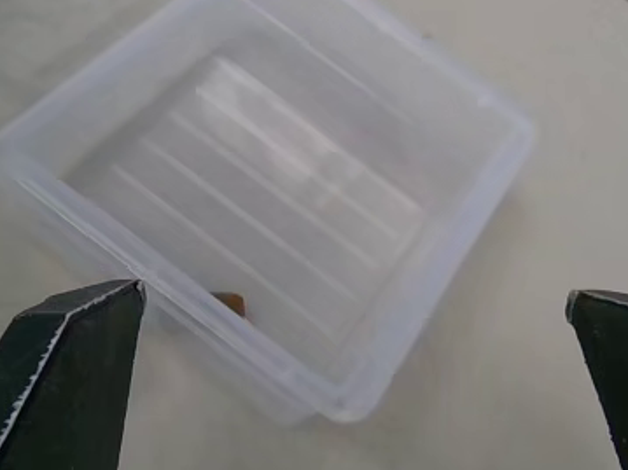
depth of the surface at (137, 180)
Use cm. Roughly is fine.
18 centimeters
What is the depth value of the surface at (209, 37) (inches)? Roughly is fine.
8 inches
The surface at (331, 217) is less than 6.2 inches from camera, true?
no
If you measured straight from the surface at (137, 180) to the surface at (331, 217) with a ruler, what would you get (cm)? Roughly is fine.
5 centimeters
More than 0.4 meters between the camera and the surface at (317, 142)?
no
